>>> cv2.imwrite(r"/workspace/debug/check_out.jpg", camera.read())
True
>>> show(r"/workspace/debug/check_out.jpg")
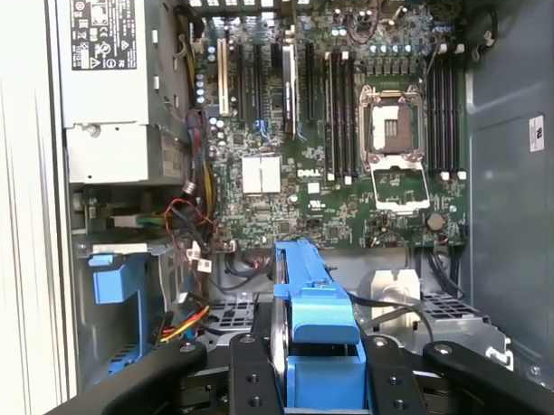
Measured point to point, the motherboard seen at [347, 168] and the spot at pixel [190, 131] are 19.1 cm apart.
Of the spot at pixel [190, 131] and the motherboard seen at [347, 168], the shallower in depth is the spot at pixel [190, 131].
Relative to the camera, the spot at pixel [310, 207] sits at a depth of 44.2 cm.
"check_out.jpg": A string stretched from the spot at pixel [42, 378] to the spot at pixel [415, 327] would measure 45.5 cm.
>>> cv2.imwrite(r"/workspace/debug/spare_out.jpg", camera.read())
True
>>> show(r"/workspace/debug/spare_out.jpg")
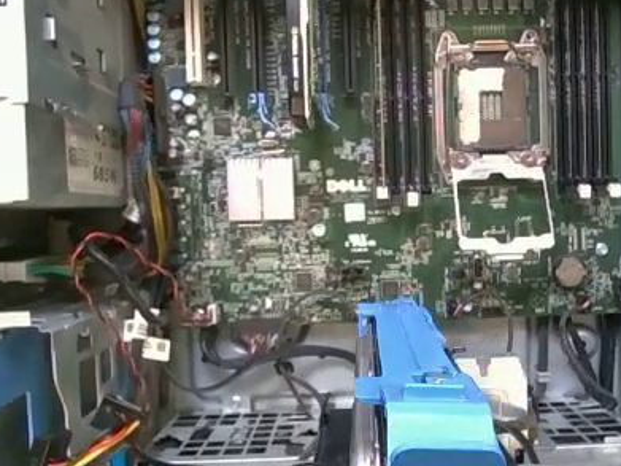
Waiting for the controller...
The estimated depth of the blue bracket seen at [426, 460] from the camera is 9.7 cm.
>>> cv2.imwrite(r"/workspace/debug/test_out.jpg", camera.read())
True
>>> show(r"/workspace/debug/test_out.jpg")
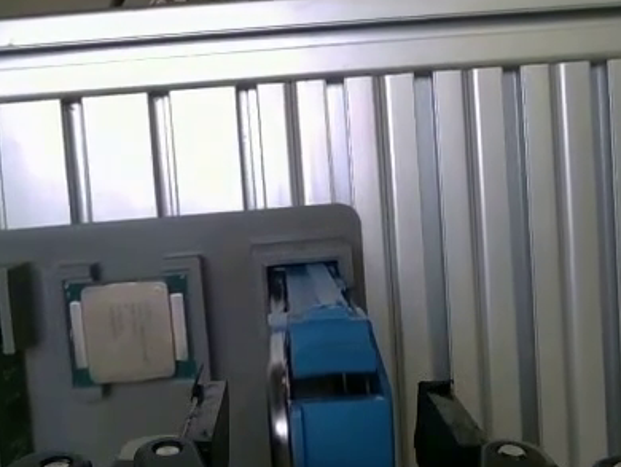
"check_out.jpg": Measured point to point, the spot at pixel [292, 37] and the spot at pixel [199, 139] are 14.4 cm apart.
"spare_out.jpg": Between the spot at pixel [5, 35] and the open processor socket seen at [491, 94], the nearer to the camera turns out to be the spot at pixel [5, 35].
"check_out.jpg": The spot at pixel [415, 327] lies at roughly 36.0 cm from the camera.
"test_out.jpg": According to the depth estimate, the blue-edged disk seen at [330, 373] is 14.2 cm from the camera.
